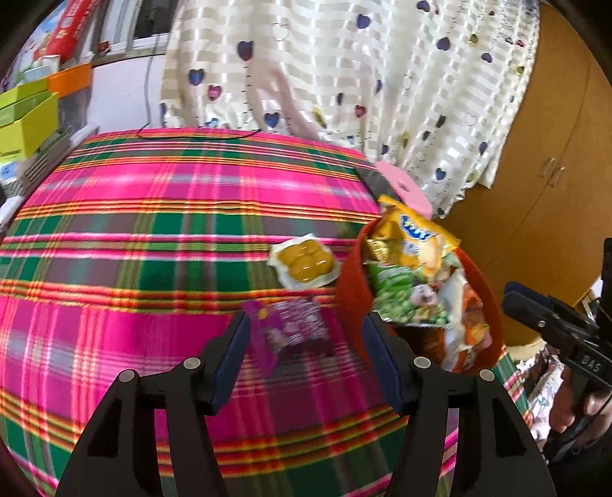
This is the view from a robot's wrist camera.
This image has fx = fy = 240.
Q: From where the camera sits, does the purple packet at (295, 329) lie nearer than pixel (208, 212)?
(A) Yes
(B) No
A: A
Q: Estimate the camera's range to the plaid tablecloth at (153, 237).
(A) 0.679m
(B) 0.387m
(C) 0.221m
(D) 1.190m
A: C
Q: pixel (164, 265) further from lens than pixel (154, 218)
(A) No
(B) Yes
A: A
Q: How far is pixel (163, 94) from me, looking through this camera?
(A) 2.994m
(B) 0.826m
(C) 0.434m
(D) 1.573m
A: C
Q: Report the point-to-point distance between the plaid tablecloth at (153, 237) and the purple packet at (295, 329).
(A) 0.184m
(B) 0.309m
A: A
Q: Between pixel (354, 114) and pixel (123, 325), which is at greater depth?
(A) pixel (123, 325)
(B) pixel (354, 114)
A: B
Q: I want to know how far pixel (267, 295) is from the camera.
(A) 0.216m
(B) 0.331m
A: A
Q: Work out how far pixel (208, 212) is from pixel (163, 94).
(A) 0.327m
(B) 0.489m
A: B
